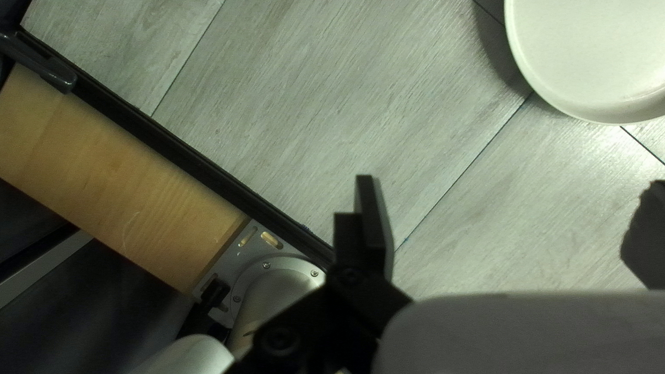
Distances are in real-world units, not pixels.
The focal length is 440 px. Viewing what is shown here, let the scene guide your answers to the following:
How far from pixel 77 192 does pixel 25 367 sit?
215 millimetres

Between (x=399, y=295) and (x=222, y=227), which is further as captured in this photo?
(x=222, y=227)

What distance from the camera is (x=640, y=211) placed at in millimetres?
146

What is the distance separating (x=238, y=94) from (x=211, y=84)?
1.17 inches

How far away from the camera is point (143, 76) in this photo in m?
0.46

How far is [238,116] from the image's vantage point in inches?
18.54

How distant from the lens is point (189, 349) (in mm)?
243

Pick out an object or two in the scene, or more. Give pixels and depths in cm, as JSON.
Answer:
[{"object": "plate", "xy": [605, 36], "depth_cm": 45.6}]

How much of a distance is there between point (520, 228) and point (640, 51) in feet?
0.71

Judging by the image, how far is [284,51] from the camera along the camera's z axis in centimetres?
45.6

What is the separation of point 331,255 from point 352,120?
0.509ft

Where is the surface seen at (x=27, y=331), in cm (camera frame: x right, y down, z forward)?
(-35.9, 17.0, 51.0)

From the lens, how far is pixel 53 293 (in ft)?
1.82

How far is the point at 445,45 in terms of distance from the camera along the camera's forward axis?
45.9 centimetres

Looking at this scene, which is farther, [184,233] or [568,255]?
[568,255]

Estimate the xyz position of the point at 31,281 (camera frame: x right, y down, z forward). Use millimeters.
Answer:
(-367, 115, 529)

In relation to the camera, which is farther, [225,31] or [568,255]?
[568,255]

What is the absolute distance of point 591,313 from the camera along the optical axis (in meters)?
0.08
